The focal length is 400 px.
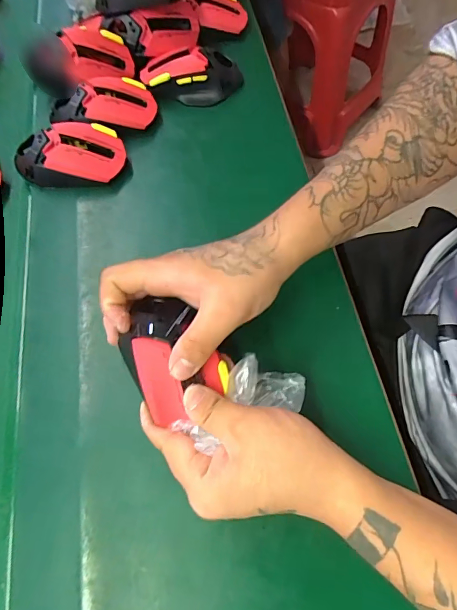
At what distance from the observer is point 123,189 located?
16.72 inches

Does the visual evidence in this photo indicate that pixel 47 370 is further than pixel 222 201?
No

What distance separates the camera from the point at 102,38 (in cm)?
45.0

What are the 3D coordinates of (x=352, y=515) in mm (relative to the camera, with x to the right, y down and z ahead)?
(74, 126, 242)

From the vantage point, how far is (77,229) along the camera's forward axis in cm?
40.5

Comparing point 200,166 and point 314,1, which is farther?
point 314,1

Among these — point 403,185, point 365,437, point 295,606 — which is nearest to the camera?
point 295,606

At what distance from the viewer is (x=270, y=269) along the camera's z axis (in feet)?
0.935

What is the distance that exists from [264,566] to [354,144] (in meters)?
0.322

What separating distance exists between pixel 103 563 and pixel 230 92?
1.608 ft

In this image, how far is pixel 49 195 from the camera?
1.397 feet

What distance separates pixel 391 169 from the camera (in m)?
0.314

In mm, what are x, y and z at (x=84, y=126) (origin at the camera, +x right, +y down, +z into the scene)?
(-150, -186, 420)

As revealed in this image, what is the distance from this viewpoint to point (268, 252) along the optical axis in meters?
0.290

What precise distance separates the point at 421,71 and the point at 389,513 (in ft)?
1.066

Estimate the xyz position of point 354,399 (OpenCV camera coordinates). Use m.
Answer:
(0.119, 0.090, 0.381)

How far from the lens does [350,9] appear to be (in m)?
1.026

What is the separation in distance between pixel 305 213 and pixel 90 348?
214 mm

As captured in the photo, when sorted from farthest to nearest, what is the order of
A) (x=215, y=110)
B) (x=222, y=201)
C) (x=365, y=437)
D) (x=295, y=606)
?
1. (x=215, y=110)
2. (x=222, y=201)
3. (x=365, y=437)
4. (x=295, y=606)

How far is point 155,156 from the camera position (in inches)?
17.66

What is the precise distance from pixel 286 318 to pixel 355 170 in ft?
0.502

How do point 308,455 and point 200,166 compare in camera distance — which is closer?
point 308,455

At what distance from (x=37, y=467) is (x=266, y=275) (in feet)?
0.764
